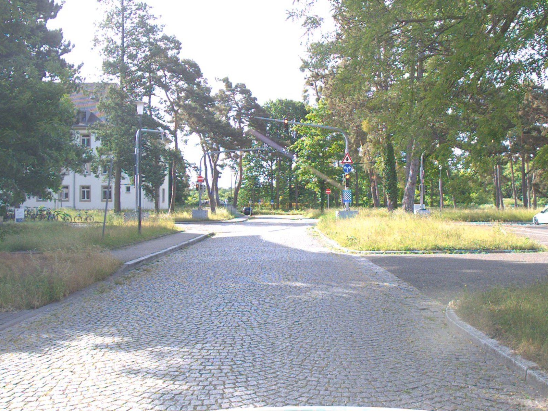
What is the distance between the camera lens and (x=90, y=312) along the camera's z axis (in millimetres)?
8443

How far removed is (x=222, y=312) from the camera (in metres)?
8.05

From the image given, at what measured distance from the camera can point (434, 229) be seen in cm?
2055

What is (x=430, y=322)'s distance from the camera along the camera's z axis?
24.6ft

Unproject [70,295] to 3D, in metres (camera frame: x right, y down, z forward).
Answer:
(-3.59, 1.51, 9.94)

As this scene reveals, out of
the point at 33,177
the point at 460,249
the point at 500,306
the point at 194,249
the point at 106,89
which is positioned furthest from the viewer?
the point at 106,89

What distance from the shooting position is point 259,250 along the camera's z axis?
18414 mm

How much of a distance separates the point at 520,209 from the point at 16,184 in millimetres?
51964

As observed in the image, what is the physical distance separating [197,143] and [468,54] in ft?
164

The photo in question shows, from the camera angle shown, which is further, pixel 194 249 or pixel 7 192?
pixel 194 249

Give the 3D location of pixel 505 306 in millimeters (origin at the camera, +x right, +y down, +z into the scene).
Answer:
(3094, 1288, 7283)

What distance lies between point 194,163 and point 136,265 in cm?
4494

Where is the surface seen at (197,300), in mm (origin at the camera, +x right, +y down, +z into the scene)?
(-1233, 1445, 8936)

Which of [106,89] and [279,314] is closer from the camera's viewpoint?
[279,314]

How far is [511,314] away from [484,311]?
0.71m

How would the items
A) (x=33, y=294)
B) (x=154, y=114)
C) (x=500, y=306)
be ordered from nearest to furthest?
(x=500, y=306), (x=33, y=294), (x=154, y=114)

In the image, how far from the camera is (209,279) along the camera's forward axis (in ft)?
37.7

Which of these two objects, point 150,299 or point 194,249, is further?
point 194,249

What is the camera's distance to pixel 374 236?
65.5 feet

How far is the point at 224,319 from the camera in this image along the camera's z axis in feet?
24.6

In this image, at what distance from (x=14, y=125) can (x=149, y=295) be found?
5.61 meters

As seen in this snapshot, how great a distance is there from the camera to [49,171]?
1167 centimetres

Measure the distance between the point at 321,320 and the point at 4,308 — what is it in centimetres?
513
